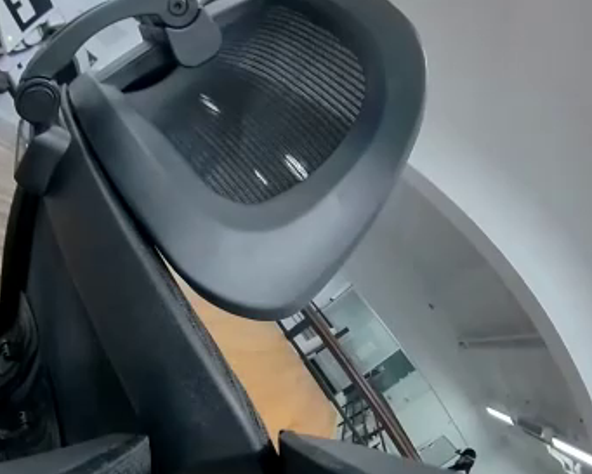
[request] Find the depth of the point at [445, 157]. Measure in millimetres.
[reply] 1932 millimetres
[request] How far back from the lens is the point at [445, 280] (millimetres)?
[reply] 4845 millimetres
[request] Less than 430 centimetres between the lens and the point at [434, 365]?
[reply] no
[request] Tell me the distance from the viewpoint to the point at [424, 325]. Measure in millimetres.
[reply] 5994 millimetres
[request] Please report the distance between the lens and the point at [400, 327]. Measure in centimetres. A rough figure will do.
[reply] 660 centimetres
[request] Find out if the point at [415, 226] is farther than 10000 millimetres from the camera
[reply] no
